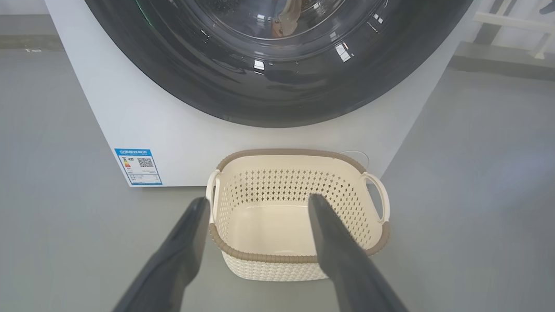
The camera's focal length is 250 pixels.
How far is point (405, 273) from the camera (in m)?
0.462
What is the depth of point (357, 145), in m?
0.502
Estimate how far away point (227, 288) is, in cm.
42.7
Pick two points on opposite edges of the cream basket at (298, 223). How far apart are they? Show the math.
Real size ≈ 23.0 cm
Endpoints: (296, 149), (300, 280)
Size in pixels = sqrt((300 - 296)^2 + (280 - 149)^2) = 131 px
